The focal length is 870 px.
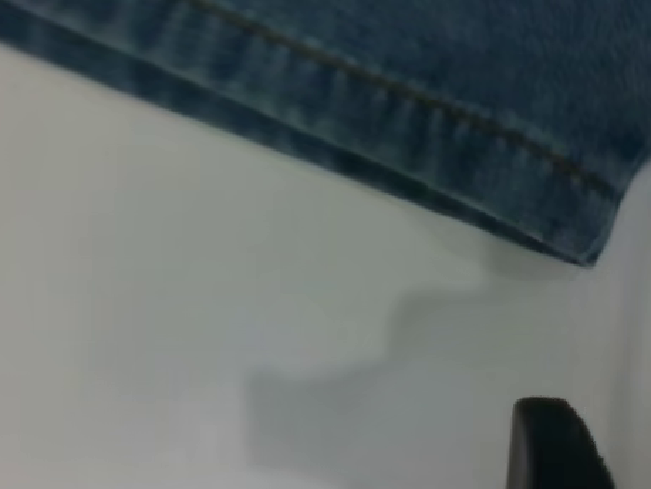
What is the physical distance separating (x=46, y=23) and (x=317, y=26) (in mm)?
60

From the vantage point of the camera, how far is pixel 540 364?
7.92 inches

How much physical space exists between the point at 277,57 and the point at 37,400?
101mm

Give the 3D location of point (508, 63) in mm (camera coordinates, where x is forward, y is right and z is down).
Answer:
(188, 39, -39)

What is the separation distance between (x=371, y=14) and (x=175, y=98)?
0.047 m

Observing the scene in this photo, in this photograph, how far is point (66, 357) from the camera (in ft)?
0.694

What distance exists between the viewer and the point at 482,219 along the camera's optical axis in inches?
7.70

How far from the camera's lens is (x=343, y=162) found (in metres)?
0.197

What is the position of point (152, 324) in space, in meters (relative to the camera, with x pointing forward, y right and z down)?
(0.208, -0.041, 0.019)

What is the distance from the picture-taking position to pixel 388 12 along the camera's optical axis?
0.189 metres

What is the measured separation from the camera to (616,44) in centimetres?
18.6

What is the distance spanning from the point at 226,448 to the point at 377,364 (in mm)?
43

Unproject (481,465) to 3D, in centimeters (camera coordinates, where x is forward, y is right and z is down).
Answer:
(20.7, 3.7, 5.3)

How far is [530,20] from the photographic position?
0.187 m

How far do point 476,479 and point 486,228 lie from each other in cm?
6.1

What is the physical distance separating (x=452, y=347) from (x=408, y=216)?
1.29 inches

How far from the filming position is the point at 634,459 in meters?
0.203

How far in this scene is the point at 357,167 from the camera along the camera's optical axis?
196 millimetres
